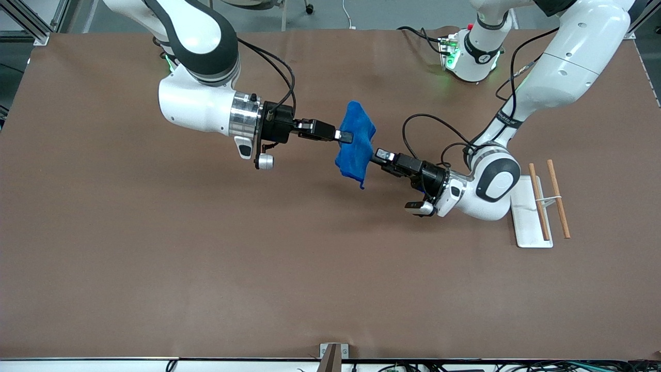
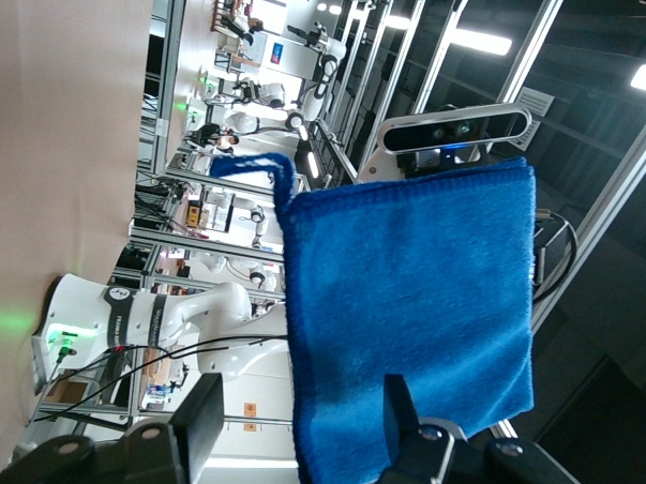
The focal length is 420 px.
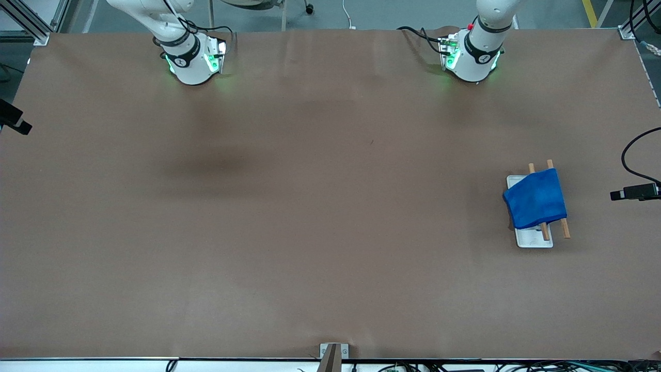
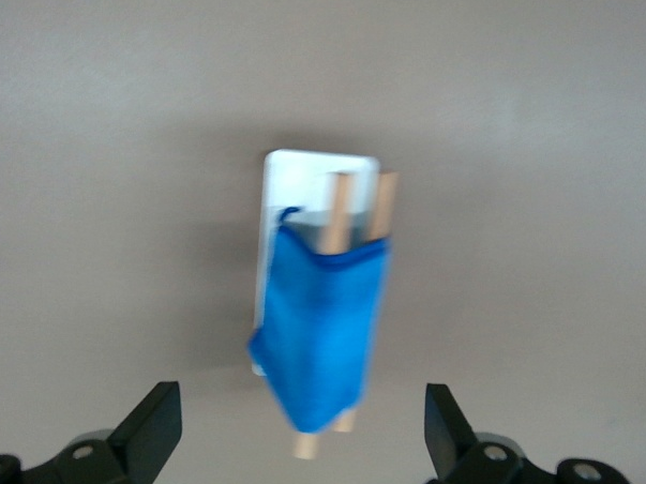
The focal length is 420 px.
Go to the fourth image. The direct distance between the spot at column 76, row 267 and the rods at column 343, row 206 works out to 10.3 inches.
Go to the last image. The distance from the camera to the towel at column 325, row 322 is 12.1 inches.
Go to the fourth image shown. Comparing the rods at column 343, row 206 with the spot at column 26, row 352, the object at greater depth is the spot at column 26, row 352.
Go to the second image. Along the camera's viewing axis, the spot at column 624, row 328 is 84.8 inches out.
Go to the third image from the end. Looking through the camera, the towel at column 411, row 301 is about 6.8 inches away.
